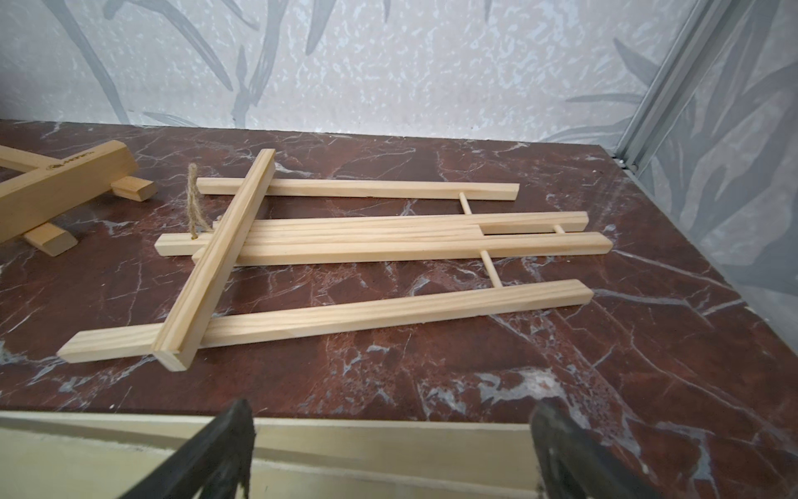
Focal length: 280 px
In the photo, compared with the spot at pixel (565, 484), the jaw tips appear higher.
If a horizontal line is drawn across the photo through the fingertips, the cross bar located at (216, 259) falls above it.
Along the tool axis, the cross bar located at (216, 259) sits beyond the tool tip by 10.5 cm.
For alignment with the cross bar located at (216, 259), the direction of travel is left.
